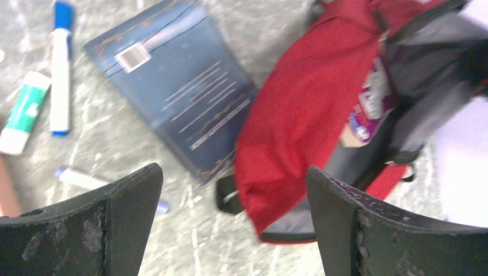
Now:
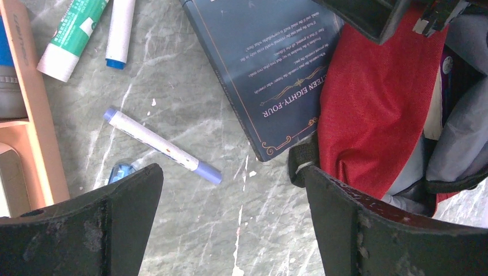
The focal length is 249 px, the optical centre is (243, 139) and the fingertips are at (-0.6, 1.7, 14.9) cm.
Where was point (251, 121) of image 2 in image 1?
[185, 154]
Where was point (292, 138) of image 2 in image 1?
[223, 162]
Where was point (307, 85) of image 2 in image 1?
[225, 116]
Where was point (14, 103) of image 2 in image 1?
out of view
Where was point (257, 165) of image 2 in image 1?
[200, 190]
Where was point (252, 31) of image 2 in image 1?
[168, 86]
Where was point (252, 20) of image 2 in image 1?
[166, 78]
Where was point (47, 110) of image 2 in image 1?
[7, 179]
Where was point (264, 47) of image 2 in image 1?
[180, 96]
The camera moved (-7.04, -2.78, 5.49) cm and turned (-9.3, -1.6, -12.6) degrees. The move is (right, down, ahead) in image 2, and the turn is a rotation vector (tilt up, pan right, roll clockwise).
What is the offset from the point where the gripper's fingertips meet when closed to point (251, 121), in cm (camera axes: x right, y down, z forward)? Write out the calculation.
In image 1: (185, 154)
Lens distortion: small
Without the rotation = (185, 154) rotated by (9.3, 1.6, 12.6) degrees = (194, 102)
Parallax in x = 194 - 251 = -57 px
Pixels from centre = 194 - 243 = -49 px
Depth = (focal length * move right - pixels from centre * move ahead) / parallax = (249 * (-7.04) - (-49) * 5.49) / (-57) = (-1752.96 - (-269.01)) / (-57) = -1483.95 / (-57) = 26.0 cm
Right of the camera = (x - centre x) * depth / focal length = (251 - 243) * 26.0 / 249 = 0.8 cm
Down from the camera = (y - centre y) * depth / focal length = (121 - 139) * 26.0 / 249 = -1.9 cm
From the fingertips = (right, down, depth) - fingertips = (0.8, -1.9, 26.0) - (-0.6, 1.7, 14.9) = (1.4, -3.6, 11.1) cm
Between the fingers? no
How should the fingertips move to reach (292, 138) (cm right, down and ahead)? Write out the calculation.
In image 1: (223, 162)
Lens distortion: small
Without the rotation = (223, 162) rotated by (9.3, 1.6, 12.6) degrees = (230, 118)
Parallax in x = 230 - 292 = -62 px
Pixels from centre = 230 - 243 = -13 px
Depth = (focal length * move right - pixels from centre * move ahead) / parallax = (249 * (-7.04) - (-13) * 5.49) / (-62) = (-1752.96 - (-71.37)) / (-62) = -1681.59 / (-62) = 27.1 cm
Right of the camera = (x - centre x) * depth / focal length = (292 - 243) * 27.1 / 249 = 5.3 cm
Down from the camera = (y - centre y) * depth / focal length = (138 - 139) * 27.1 / 249 = -0.1 cm
From the fingertips = (right, down, depth) - fingertips = (5.3, -0.1, 27.1) - (-0.6, 1.7, 14.9) = (5.9, -1.8, 12.2) cm
Between the fingers? no
